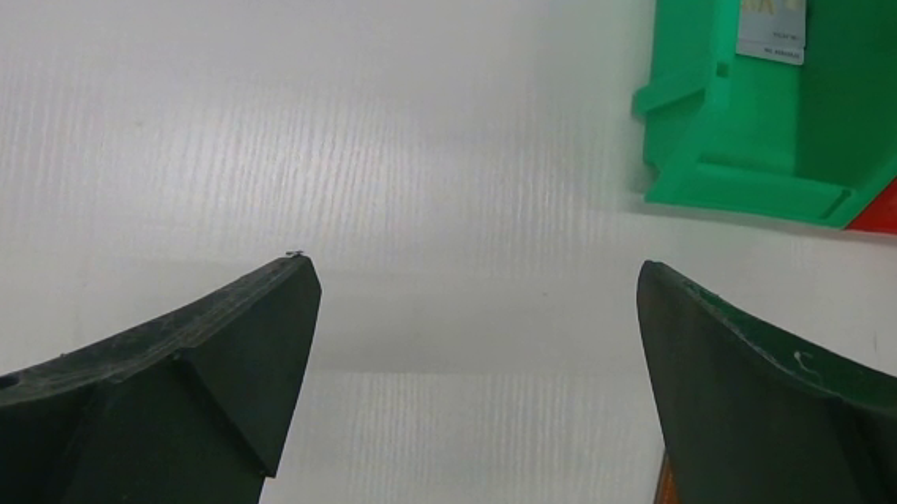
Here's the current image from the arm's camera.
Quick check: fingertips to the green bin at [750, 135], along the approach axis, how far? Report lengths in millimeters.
~174 mm
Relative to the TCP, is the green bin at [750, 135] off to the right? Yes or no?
yes
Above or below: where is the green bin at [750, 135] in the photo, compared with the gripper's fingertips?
above
